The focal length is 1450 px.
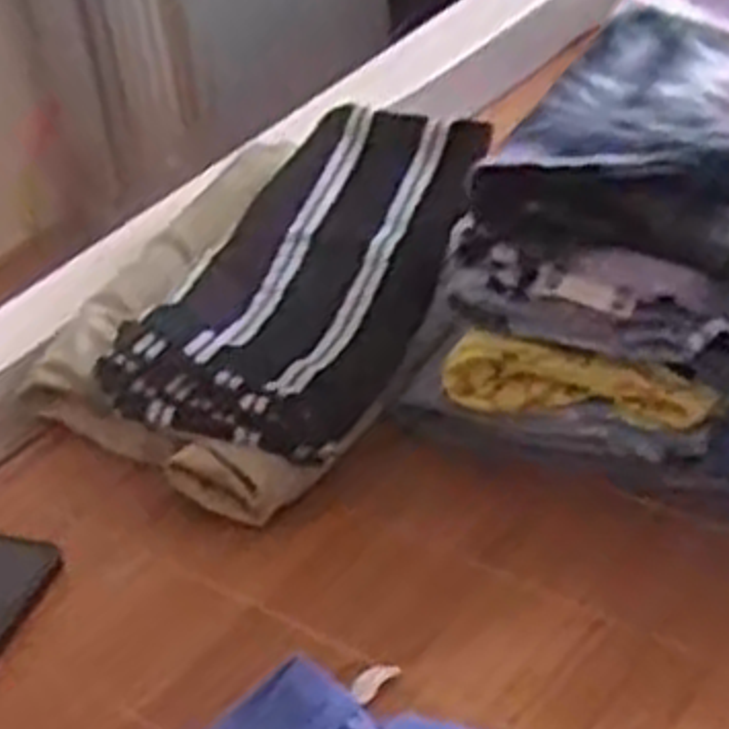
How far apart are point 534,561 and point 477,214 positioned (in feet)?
0.477

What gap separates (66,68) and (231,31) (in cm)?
17.6

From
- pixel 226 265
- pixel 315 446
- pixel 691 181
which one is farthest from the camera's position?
pixel 226 265

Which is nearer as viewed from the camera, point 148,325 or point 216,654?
point 216,654

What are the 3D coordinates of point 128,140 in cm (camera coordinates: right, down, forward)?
(-25.3, -23.9, 156.4)

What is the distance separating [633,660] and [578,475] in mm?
101

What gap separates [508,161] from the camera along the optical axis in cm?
54.6

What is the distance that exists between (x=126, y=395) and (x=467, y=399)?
0.512ft

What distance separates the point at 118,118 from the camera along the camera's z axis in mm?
1546

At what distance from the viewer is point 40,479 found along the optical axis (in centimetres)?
68.4

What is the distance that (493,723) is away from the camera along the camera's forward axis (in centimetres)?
54.2

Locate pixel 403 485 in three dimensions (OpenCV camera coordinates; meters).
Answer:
(0.017, 0.054, 0.638)

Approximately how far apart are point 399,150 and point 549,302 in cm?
20.1

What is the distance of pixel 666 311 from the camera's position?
0.560 m

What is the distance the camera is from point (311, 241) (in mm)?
727

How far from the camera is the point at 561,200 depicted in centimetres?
55.1

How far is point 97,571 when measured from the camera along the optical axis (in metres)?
0.621

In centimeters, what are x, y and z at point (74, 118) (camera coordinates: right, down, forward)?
(-30.8, -26.1, 155.3)

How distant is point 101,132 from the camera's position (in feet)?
5.110

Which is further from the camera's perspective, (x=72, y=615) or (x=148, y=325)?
(x=148, y=325)

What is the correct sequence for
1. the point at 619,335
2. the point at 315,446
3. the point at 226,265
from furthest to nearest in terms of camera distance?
1. the point at 226,265
2. the point at 315,446
3. the point at 619,335

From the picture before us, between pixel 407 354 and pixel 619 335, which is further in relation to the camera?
pixel 407 354

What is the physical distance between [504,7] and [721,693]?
636mm
